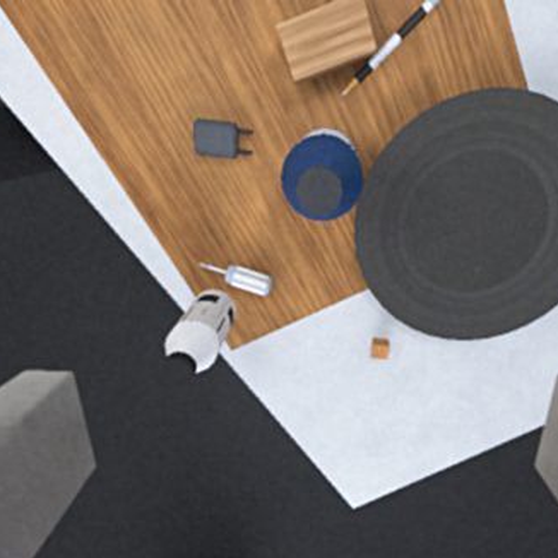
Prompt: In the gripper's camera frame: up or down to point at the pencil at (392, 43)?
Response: Go up.

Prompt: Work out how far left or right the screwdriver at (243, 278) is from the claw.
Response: That's 81 millimetres to the left.

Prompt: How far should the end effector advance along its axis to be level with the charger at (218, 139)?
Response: Something like 397 millimetres.

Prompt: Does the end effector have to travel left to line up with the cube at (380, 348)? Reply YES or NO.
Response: NO

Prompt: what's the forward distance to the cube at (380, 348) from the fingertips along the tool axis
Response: Something like 400 millimetres.

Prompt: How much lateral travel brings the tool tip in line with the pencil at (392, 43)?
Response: Around 68 millimetres to the right.

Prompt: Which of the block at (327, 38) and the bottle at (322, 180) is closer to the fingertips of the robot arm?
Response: The bottle sits closer.

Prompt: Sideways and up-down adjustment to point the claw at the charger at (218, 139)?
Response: 96 millimetres to the left and 47 millimetres up, roughly.

